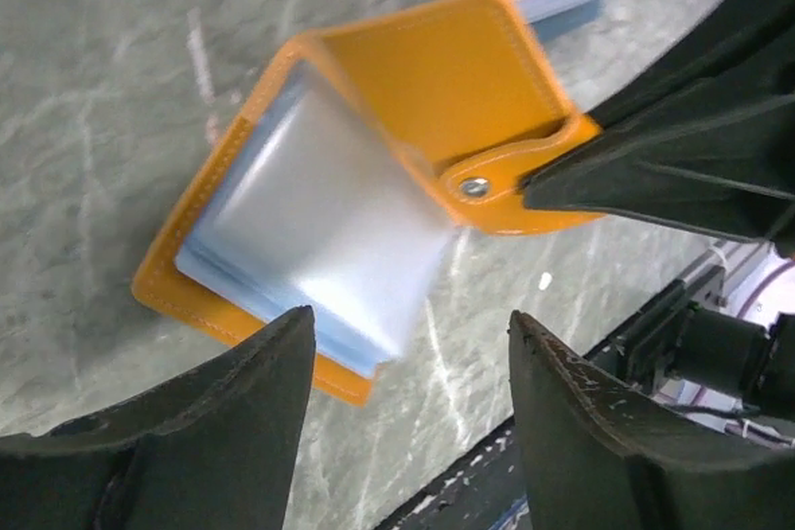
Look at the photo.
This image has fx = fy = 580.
1. Checking: how far is the card holder at pixel <437, 76> from my camera right now? Give it in cm.
15.5cm.
2. With a tolerance of 2cm, is the gripper pointed at the card holder at pixel <437, 76>? Reply YES or NO.
NO.
